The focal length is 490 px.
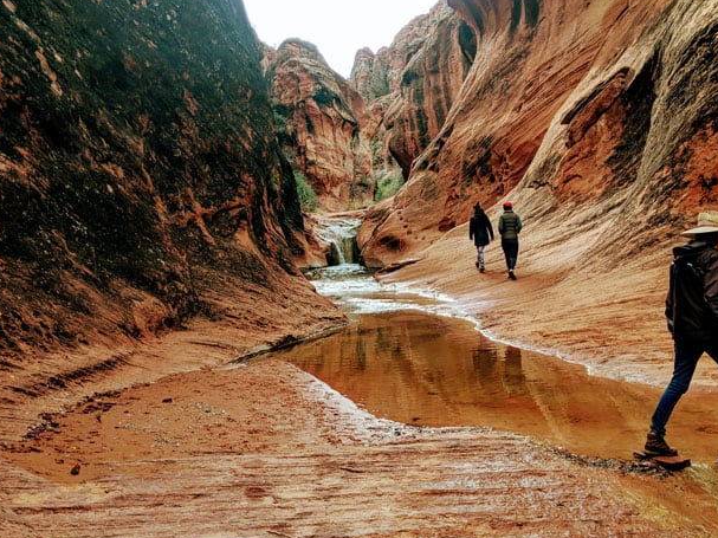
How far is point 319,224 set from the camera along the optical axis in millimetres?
45395

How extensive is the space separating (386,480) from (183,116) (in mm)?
9682

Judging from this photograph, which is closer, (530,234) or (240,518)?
(240,518)

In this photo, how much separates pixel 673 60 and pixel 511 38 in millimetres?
17399

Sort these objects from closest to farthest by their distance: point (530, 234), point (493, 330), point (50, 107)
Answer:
point (50, 107), point (493, 330), point (530, 234)

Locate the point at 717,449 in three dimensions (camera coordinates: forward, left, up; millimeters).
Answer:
(3276, -2471, -1246)

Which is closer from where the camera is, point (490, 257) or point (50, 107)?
point (50, 107)

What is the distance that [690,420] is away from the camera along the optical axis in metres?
3.92

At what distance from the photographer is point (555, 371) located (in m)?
5.90

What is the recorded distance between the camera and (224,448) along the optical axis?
3645 mm

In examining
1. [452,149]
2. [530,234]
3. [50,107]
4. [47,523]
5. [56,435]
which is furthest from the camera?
[452,149]

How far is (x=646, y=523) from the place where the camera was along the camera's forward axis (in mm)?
2427

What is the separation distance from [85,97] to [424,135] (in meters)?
36.7

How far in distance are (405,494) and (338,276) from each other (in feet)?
80.1

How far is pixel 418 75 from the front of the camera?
4173cm

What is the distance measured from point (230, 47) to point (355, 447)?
12667mm

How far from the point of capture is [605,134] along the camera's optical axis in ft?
48.2

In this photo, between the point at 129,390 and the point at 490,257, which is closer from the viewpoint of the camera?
the point at 129,390

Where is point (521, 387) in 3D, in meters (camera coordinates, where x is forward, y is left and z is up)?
(5.25, -1.76, -1.28)

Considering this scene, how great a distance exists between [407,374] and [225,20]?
11888 millimetres

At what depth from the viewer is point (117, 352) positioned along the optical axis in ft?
19.8

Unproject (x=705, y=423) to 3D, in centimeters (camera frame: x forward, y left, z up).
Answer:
(380, -277, -124)

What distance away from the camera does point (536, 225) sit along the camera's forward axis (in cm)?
1594
